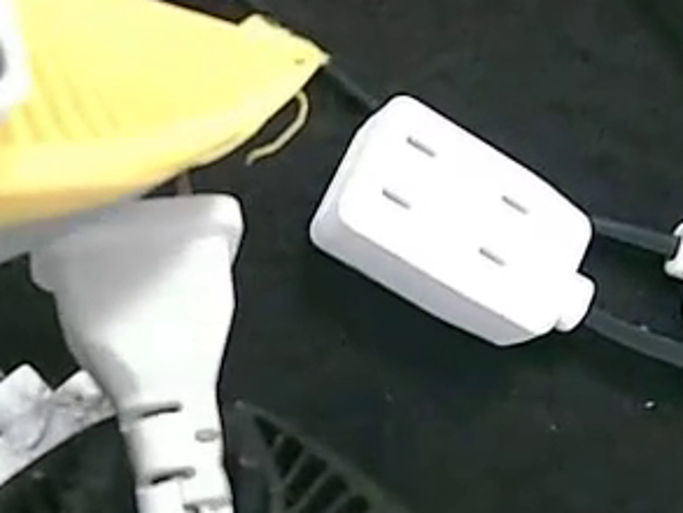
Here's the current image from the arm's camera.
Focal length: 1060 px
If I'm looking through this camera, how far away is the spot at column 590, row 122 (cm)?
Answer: Estimated at 24.2 cm.
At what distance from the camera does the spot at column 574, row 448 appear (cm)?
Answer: The depth is 22.3 cm.
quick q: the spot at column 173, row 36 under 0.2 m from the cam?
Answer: Yes.
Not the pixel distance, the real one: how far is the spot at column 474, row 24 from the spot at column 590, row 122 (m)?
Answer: My estimate is 0.034 m.
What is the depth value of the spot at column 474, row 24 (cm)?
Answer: The depth is 23.8 cm.
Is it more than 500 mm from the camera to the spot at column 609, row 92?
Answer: No.
